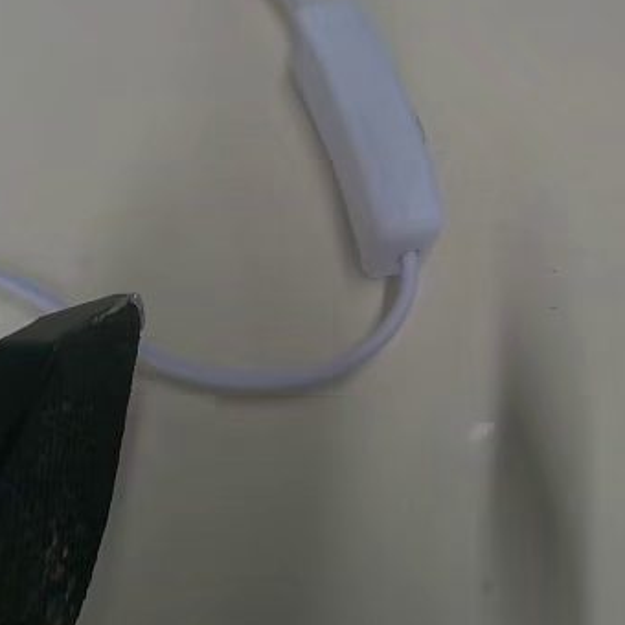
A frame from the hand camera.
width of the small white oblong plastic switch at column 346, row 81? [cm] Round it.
About 2 cm, judging by the image.
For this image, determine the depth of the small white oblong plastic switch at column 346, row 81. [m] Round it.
0.16 m or so.
